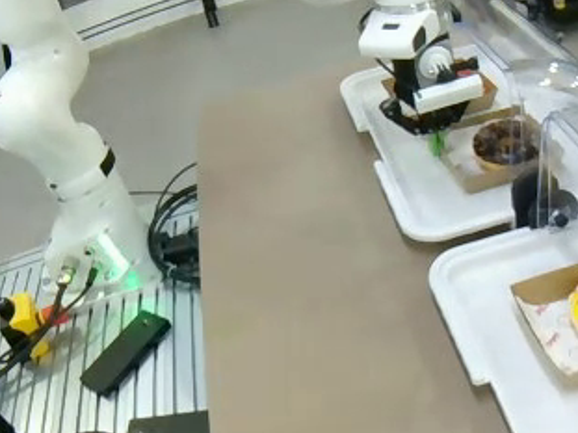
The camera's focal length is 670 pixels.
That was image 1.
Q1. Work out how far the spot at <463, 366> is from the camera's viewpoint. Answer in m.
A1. It's 0.616 m away.

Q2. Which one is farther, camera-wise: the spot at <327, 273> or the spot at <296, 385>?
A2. The spot at <327, 273>.

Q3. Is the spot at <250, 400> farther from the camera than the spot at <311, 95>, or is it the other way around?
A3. the spot at <311, 95>

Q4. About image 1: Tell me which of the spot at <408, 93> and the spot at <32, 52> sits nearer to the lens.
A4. The spot at <408, 93>.

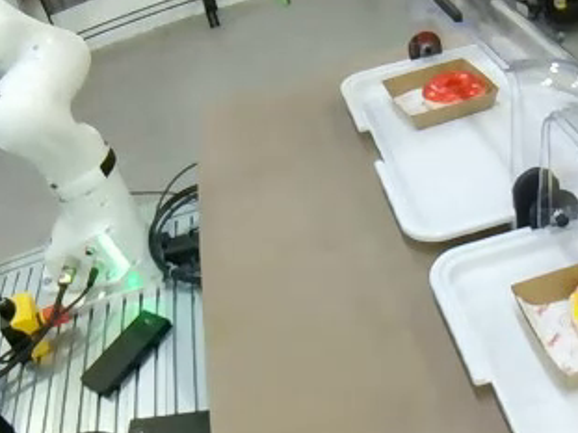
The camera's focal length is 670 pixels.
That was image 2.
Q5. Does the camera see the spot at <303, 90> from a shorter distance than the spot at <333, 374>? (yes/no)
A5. no

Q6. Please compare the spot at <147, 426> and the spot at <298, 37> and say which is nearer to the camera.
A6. The spot at <147, 426> is nearer.

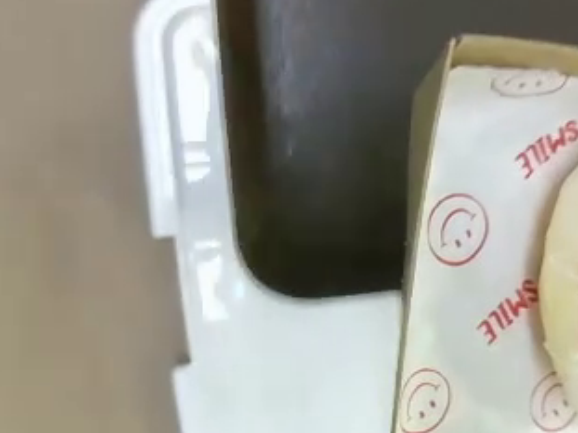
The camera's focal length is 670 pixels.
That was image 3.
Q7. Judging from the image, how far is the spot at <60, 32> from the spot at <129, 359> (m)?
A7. About 0.258 m.

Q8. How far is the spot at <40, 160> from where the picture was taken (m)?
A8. I'd estimate 0.490 m.

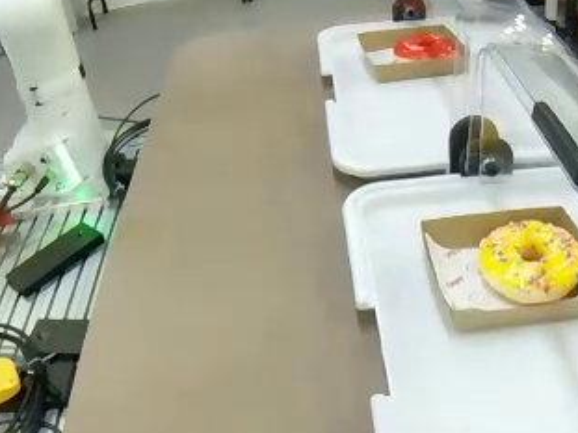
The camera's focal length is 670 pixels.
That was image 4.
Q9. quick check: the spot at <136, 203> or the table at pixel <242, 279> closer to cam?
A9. It looks like the table at pixel <242, 279> is nearer.

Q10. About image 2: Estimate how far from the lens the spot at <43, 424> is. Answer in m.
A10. Looks like 0.903 m.

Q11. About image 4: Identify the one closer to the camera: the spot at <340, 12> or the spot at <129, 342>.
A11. It looks like the spot at <129, 342> is nearer.

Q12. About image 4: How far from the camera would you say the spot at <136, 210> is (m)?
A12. Approximately 0.774 m.

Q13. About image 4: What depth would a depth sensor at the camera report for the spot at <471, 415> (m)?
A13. The depth is 0.468 m.

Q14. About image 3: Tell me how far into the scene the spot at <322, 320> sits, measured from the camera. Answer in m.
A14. About 0.515 m from the camera.

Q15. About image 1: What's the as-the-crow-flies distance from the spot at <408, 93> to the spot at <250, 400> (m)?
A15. 0.382 m

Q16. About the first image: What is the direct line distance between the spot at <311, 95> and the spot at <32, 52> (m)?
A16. It comes to 0.468 m.

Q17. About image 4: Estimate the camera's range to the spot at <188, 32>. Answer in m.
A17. About 3.723 m.

